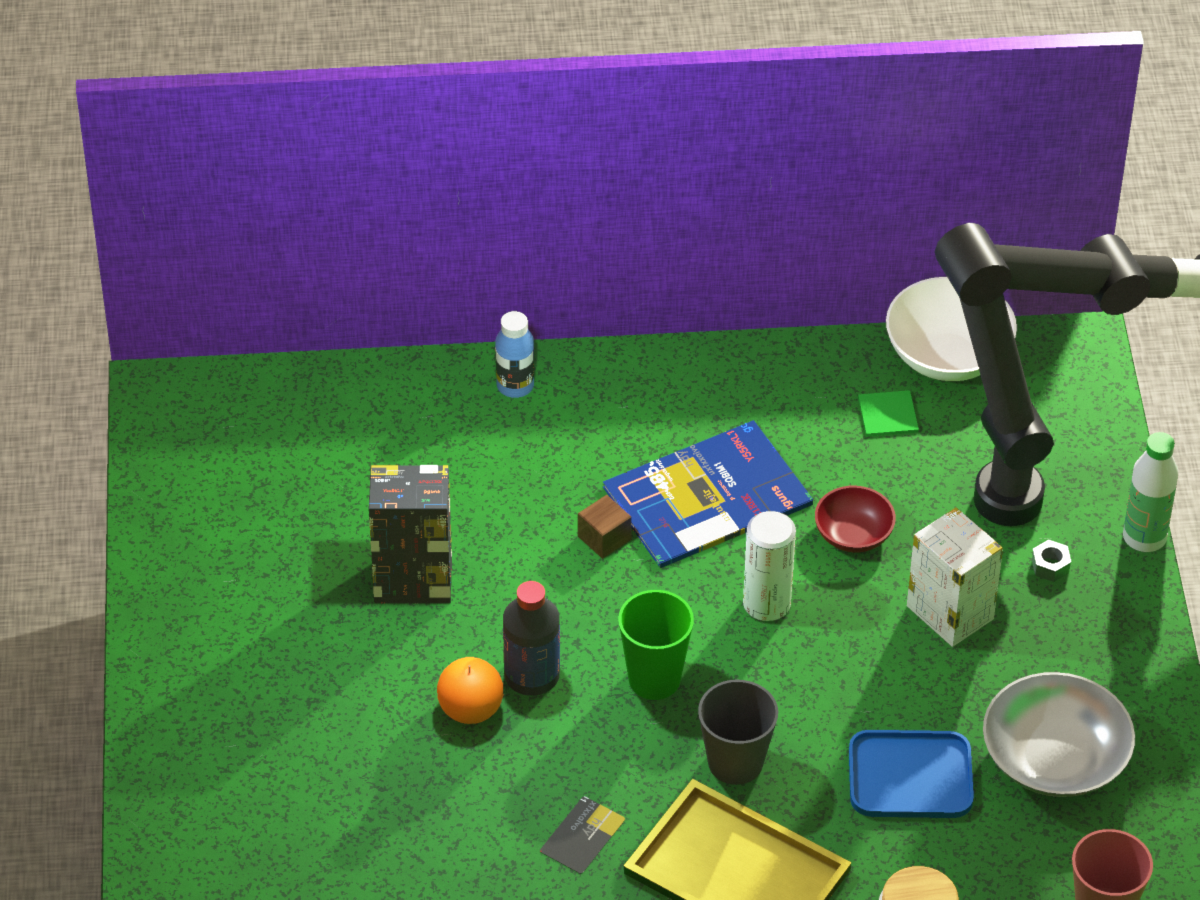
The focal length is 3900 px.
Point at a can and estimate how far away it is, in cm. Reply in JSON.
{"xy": [769, 566], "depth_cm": 424.2}
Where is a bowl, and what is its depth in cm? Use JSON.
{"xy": [1058, 734], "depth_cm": 421.4}
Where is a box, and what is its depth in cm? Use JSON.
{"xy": [954, 576], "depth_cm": 421.4}
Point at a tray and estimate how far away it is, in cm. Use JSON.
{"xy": [731, 854], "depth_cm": 410.9}
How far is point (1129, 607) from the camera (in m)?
4.335
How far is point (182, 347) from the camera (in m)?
4.746
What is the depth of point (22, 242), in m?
5.573
